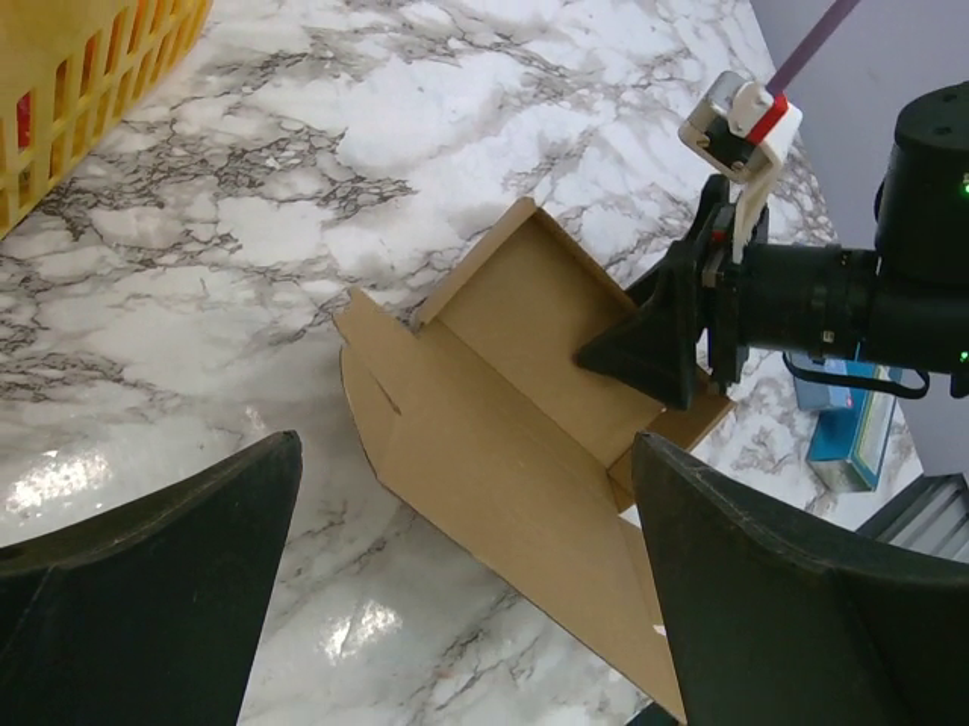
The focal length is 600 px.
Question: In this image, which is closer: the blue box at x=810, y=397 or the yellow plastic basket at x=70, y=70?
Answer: the yellow plastic basket

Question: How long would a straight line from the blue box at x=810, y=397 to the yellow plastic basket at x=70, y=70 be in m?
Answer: about 0.595 meters

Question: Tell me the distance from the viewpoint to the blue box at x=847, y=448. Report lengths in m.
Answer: about 0.538 meters

